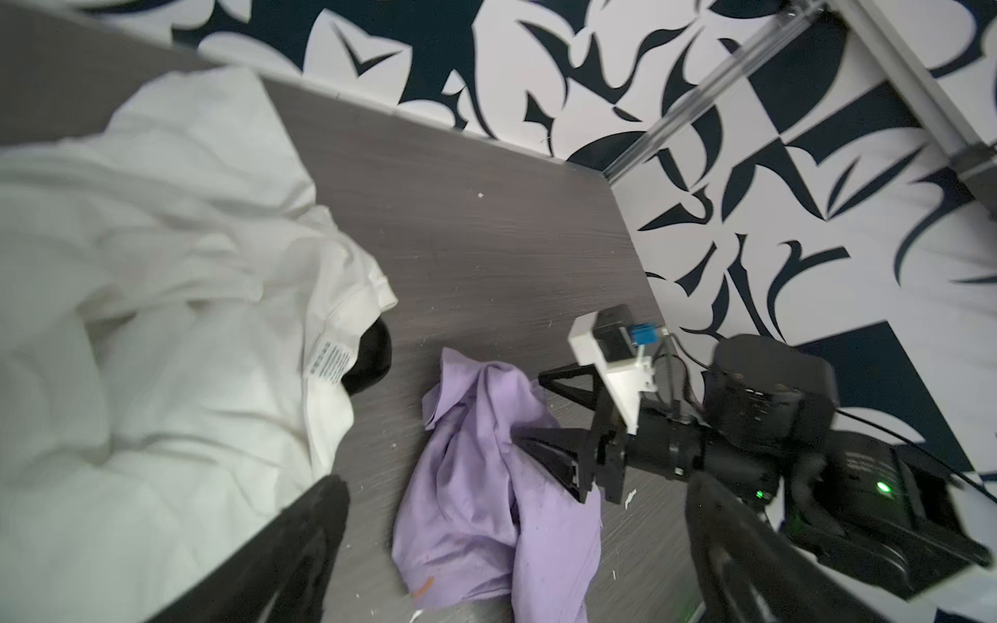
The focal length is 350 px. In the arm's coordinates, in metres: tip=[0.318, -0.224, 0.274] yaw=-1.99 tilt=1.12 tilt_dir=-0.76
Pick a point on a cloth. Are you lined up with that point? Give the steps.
Cloth: pixel (493, 533)
Where the gripper would land if lowered vertically: (318, 519)
Error right in the image ≈ 0.124 m
Error up in the image ≈ -0.010 m
Image right, in the arm's axes = (cos(yaw), sin(yaw)) = (cos(-1.99), sin(-1.99)) = (-0.407, -0.913)
Image up, in the arm's axes = (-sin(yaw), cos(yaw)) = (0.913, -0.407)
Move = error right * image right + error up * image up = 0.124 * (-0.407, -0.913) + (-0.010) * (0.913, -0.407) = (-0.060, -0.109) m
New position = tip + move = (0.318, -0.224) + (-0.060, -0.109) = (0.258, -0.333) m
Distance to move = sqrt((-0.060)^2 + (-0.109)^2) = 0.124 m
Lined up (within 0.02 m)? 0.124 >= 0.02, so no
